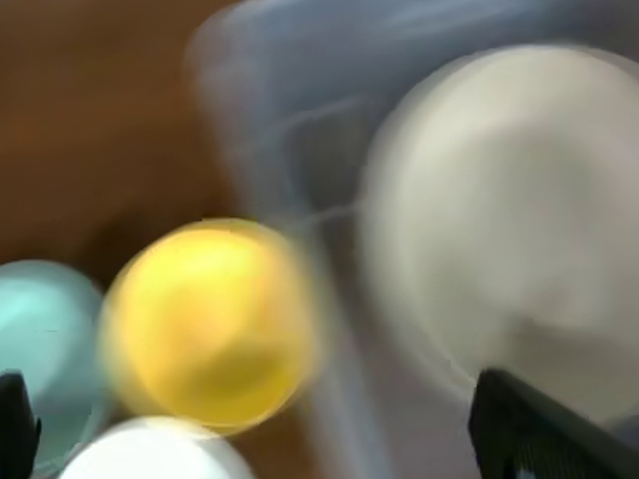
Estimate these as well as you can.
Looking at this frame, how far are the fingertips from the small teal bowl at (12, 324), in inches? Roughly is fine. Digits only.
13

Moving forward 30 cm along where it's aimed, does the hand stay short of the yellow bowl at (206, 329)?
no

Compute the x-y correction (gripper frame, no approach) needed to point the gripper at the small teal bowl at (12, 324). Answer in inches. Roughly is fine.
left: 7; down: 7

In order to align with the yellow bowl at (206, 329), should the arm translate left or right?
left

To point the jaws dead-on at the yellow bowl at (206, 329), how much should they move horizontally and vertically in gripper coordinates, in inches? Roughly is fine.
left: 1; down: 7

